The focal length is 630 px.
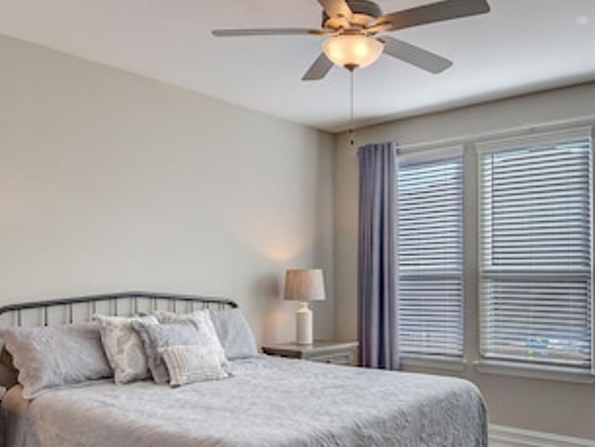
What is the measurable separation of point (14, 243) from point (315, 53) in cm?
221

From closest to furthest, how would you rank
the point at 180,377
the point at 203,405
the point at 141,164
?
the point at 203,405, the point at 180,377, the point at 141,164

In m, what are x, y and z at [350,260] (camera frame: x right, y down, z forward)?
(0.52, 0.36, 6.08)

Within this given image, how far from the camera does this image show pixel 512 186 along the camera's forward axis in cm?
501

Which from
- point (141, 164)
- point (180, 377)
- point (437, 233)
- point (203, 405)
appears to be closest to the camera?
point (203, 405)

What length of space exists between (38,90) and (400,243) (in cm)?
323

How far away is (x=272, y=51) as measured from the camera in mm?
4003

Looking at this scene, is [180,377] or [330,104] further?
[330,104]

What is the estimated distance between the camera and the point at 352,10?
8.91 ft

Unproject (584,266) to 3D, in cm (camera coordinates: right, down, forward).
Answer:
(216, 32, 458)

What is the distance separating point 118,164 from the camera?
4.50m

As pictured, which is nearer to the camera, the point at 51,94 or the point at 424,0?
the point at 424,0

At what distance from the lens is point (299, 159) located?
5.92 m

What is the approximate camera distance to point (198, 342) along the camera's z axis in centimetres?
384

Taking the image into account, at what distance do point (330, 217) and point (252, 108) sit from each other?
4.59 feet

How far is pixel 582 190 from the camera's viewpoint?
4614mm

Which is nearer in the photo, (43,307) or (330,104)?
(43,307)

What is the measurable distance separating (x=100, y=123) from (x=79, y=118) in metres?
0.16

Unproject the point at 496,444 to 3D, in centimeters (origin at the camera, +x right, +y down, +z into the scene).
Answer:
(155, 171, 474)

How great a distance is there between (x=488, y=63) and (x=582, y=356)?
2265mm

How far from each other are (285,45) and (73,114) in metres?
1.51

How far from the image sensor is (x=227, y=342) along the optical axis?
4.44 m

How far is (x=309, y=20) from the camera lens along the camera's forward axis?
3.53m
